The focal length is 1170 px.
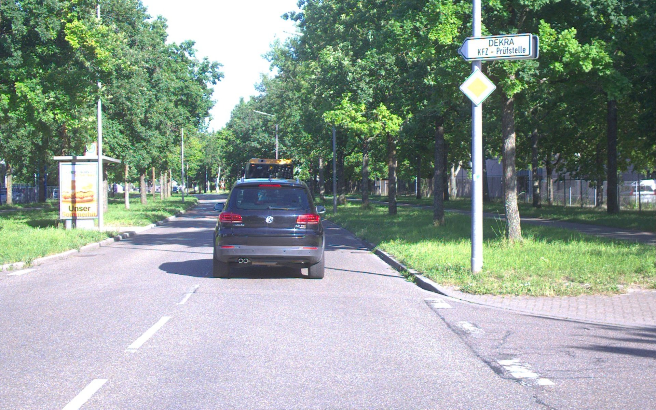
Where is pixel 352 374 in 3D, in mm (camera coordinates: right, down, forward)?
(219, 1412, 9557)

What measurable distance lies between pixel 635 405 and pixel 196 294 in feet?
30.2

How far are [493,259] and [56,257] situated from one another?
968 cm

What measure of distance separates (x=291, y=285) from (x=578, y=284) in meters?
4.34

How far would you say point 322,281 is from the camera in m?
18.7

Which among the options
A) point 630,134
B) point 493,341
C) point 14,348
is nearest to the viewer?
point 14,348

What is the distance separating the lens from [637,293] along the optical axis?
1638 cm

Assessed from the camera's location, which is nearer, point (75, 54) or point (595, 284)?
point (595, 284)

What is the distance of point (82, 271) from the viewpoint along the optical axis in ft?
70.4

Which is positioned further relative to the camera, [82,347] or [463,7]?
[463,7]

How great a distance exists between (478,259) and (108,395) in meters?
13.1

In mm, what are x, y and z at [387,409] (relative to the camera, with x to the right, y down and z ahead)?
(431, 1447, 8164)

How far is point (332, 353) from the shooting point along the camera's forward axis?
35.4 ft

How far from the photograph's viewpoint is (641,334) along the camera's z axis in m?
12.5

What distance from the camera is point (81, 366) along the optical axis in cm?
987

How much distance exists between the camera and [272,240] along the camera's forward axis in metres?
18.3

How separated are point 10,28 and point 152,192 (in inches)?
1904

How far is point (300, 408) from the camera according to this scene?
317 inches

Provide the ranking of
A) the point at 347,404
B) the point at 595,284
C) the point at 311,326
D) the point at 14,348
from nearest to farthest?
the point at 347,404
the point at 14,348
the point at 311,326
the point at 595,284

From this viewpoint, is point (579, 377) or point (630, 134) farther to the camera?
point (630, 134)

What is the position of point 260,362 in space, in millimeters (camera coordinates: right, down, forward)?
(-565, 1380, 10047)

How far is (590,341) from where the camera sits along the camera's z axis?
1189cm

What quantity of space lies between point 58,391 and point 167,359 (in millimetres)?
1687
